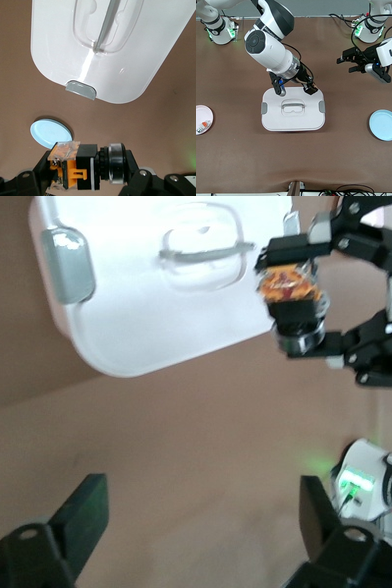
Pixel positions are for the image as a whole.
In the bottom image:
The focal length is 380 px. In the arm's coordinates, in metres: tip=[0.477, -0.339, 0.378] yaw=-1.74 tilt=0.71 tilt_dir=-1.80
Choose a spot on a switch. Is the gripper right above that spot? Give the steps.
Switch: pixel (292, 297)
Where the gripper would land: (10, 382)
Offset right in the picture ≈ 0.119 m
Offset up in the picture ≈ 0.088 m
Picture right, in the arm's axes = (cos(yaw), sin(yaw)) = (cos(-1.74), sin(-1.74)) = (-0.168, -0.986)
Picture up, in the arm's axes = (-sin(yaw), cos(yaw)) = (0.986, -0.168)
Move = offset right × picture right + offset up × picture up = 0.119 × (-0.168, -0.986) + 0.088 × (0.986, -0.168) = (0.067, -0.132) m
Target = tip + move = (0.477, -0.339) + (0.067, -0.132) = (0.544, -0.471) m
Distance to move = √(0.067² + (-0.132)²) = 0.148 m
Lined up (within 0.02 m)? 0.148 ≥ 0.02, so no
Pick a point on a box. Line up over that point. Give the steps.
Box: pixel (156, 245)
Where the gripper would land: (10, 382)
Offset right in the picture ≈ 0.116 m
Offset up in the picture ≈ 0.148 m
Picture right, in the arm's axes = (cos(yaw), sin(yaw)) = (cos(-1.74), sin(-1.74)) = (-0.168, -0.986)
Picture up, in the arm's axes = (-sin(yaw), cos(yaw)) = (0.986, -0.168)
Move = offset right × picture right + offset up × picture up = 0.116 × (-0.168, -0.986) + 0.148 × (0.986, -0.168) = (0.126, -0.139) m
Target = tip + move = (0.477, -0.339) + (0.126, -0.139) = (0.603, -0.478) m
Distance to move = √(0.126² + (-0.139)²) = 0.188 m
Already lined up (within 0.02 m)? 0.188 ≥ 0.02, so no
